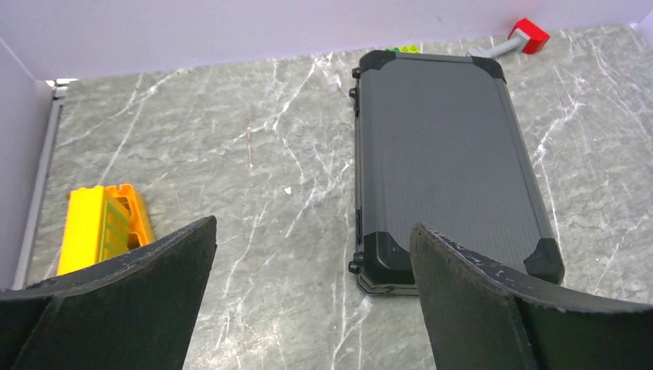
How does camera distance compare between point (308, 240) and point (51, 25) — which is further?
point (51, 25)

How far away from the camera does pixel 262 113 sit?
0.533 meters

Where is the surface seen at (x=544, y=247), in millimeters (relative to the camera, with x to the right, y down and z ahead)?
(227, 62, 341)

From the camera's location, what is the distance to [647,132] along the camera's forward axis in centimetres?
56.0

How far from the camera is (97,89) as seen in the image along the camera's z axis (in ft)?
1.766

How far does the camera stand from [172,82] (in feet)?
1.820

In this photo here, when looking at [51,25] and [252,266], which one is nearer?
[252,266]

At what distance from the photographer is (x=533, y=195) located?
37.2 centimetres

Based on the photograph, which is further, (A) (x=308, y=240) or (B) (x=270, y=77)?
(B) (x=270, y=77)

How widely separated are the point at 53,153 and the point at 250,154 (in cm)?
29.0

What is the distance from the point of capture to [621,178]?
512mm

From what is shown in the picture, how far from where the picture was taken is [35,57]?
51.2 cm

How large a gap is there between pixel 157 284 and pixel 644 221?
25.08 inches

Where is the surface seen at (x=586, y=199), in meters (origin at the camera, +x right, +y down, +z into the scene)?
(0.389, 0.018, 0.490)

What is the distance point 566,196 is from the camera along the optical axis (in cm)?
49.0

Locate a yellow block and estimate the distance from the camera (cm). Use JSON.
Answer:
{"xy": [104, 227], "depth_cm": 33.9}

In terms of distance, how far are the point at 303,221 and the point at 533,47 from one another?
1.830 ft

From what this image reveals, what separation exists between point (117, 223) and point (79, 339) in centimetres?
35.5
